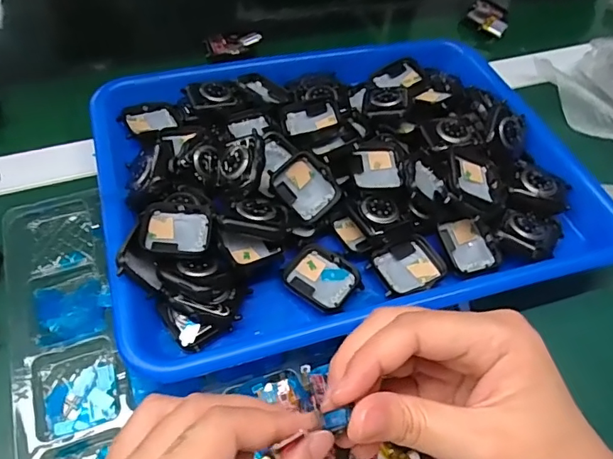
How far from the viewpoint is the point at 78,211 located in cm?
34.9

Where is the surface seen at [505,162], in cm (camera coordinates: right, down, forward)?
(14.2, -4.8, 36.4)

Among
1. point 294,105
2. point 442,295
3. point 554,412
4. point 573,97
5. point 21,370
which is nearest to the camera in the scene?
point 554,412

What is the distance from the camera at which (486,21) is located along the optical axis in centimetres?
50.7

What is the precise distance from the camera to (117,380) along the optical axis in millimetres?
282

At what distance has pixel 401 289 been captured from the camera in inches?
12.30

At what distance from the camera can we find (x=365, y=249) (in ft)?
1.065

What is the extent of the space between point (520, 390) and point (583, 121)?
1.043 ft

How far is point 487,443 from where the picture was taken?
0.613 feet

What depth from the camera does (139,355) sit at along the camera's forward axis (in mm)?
254

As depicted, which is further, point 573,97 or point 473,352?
point 573,97

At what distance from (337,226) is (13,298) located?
211 mm

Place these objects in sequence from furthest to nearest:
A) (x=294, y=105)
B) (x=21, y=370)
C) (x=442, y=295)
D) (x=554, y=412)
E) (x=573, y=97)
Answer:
(x=573, y=97), (x=294, y=105), (x=442, y=295), (x=21, y=370), (x=554, y=412)

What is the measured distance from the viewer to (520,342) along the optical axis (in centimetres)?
19.9

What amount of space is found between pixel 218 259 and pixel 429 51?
27.9cm

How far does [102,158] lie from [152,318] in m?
0.122

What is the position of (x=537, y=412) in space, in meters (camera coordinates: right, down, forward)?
(0.086, 0.069, 0.192)

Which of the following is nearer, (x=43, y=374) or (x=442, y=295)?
(x=43, y=374)

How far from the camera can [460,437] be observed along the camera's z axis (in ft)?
0.615

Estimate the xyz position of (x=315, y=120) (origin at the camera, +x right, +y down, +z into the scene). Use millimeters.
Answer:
(6, -80, 363)

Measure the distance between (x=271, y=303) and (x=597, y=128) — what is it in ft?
1.033

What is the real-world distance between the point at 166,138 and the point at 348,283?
16.4 centimetres

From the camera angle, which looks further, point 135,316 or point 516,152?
point 516,152
